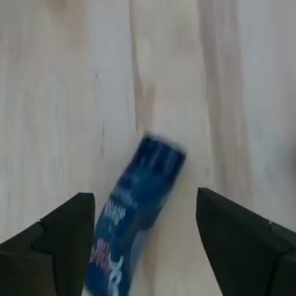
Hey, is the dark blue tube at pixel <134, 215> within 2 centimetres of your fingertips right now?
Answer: nope
